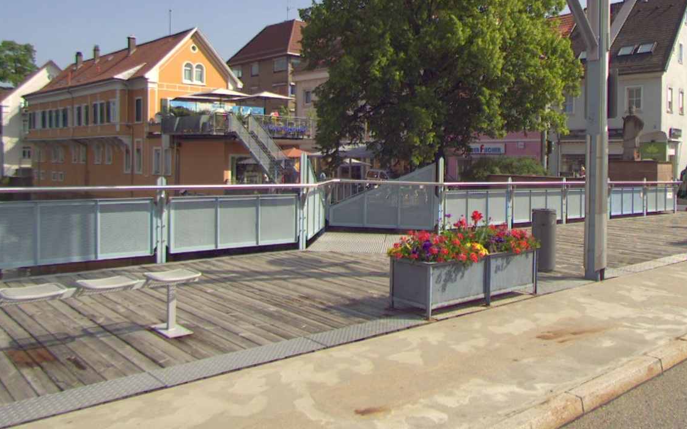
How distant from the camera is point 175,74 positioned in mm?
47651

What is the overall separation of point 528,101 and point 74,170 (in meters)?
46.8

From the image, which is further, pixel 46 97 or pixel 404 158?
pixel 46 97

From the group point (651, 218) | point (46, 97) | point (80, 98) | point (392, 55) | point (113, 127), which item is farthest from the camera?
point (46, 97)

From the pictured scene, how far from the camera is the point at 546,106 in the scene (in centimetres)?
2623

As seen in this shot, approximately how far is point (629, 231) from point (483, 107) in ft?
39.7

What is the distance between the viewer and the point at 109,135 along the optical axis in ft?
162

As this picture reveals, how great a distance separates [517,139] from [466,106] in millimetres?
16338

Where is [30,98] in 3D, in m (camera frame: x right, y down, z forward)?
(-31.85, -11.44, 63.32)

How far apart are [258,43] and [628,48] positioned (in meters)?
50.7

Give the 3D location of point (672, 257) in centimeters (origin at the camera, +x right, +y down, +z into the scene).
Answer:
(504, 64, 907)

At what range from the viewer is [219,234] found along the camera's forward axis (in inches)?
343

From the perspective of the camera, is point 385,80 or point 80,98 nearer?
point 385,80

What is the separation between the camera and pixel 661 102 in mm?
35047

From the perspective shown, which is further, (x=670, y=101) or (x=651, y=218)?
(x=670, y=101)

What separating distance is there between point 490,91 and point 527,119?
196cm

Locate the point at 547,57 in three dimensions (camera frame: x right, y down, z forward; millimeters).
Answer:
(9183, -6803, 26393)

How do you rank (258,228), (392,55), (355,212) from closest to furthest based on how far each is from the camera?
1. (258,228)
2. (355,212)
3. (392,55)

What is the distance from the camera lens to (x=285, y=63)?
234 feet

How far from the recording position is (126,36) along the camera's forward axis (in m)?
54.7

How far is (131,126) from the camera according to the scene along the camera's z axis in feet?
159

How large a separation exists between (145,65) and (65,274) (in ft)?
143

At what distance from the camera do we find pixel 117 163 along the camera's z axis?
50843 mm
